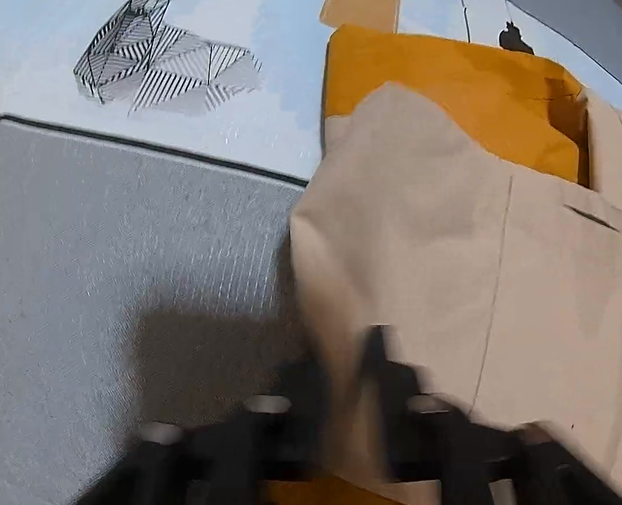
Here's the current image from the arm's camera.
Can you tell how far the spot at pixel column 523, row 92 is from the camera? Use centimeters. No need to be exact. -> About 21 centimeters.
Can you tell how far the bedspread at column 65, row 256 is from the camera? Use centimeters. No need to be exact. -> About 14 centimeters.
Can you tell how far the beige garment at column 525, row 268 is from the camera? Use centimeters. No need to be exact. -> About 16 centimeters.
